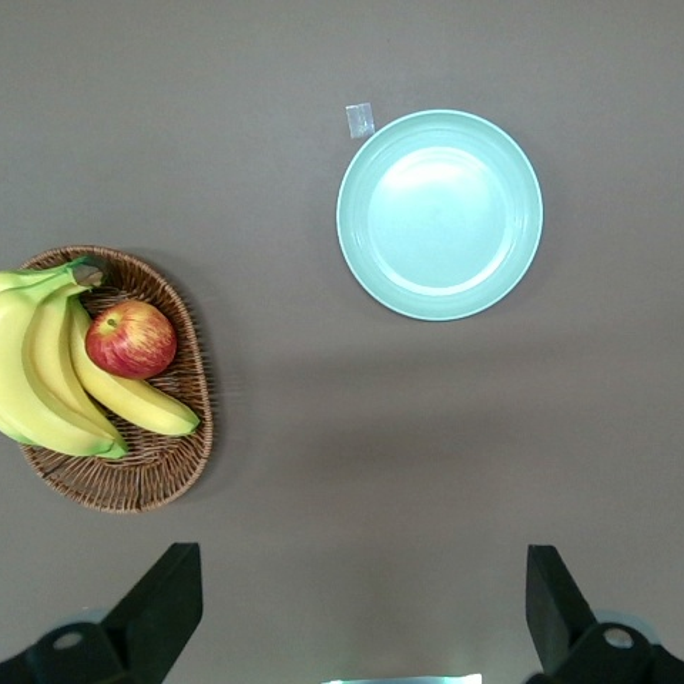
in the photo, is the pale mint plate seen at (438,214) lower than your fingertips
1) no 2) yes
1

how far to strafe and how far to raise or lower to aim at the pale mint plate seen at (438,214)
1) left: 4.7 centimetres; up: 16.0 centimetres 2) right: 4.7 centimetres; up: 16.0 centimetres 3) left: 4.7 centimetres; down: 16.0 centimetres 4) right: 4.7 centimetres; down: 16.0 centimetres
2

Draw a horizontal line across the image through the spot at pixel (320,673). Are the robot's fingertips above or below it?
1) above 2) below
1

